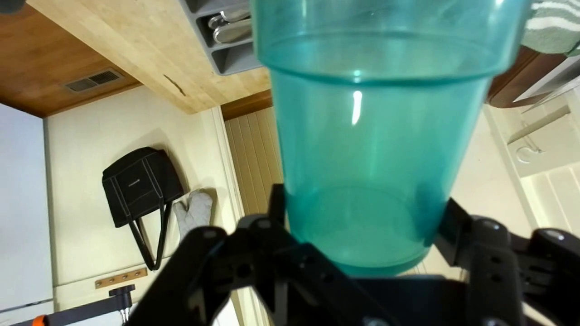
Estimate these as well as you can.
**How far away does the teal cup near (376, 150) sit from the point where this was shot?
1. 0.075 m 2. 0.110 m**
2

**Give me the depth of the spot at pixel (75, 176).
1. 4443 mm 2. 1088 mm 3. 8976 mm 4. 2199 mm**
4

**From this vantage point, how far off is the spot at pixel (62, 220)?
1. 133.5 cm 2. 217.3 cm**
2

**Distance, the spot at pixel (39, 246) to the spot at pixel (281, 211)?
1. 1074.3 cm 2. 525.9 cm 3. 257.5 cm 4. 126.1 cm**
3

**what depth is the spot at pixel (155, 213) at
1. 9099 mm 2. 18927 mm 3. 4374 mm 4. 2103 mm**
4

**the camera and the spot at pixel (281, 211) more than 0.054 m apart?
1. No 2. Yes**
2

